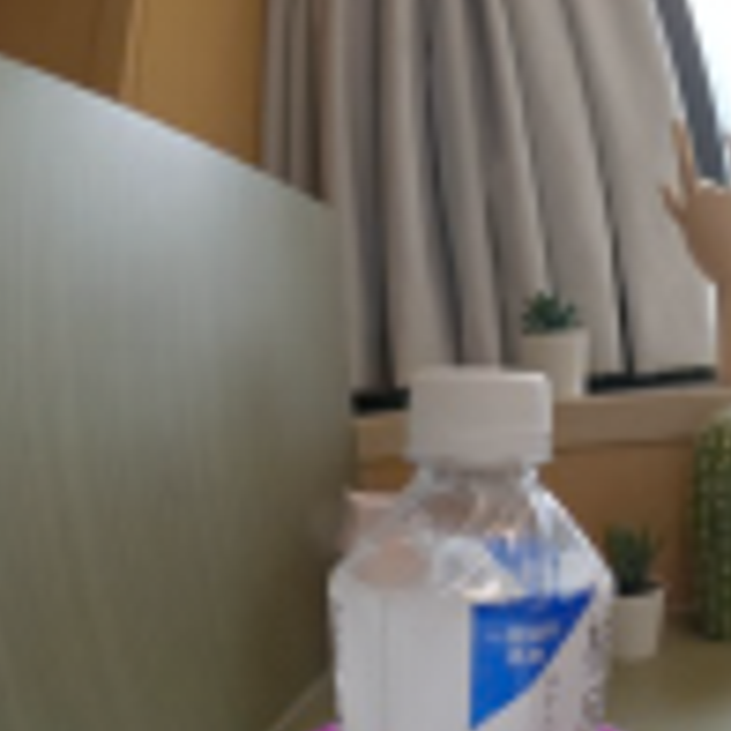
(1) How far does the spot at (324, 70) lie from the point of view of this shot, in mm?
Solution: 932 millimeters
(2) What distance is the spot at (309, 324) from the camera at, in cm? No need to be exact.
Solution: 55 centimeters
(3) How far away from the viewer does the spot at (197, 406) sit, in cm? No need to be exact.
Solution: 39 centimeters
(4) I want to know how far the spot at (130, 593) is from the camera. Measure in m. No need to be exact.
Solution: 0.31 meters
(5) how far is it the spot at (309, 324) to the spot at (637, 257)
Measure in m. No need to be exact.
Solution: 0.49 meters
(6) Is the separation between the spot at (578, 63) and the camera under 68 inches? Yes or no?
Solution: yes
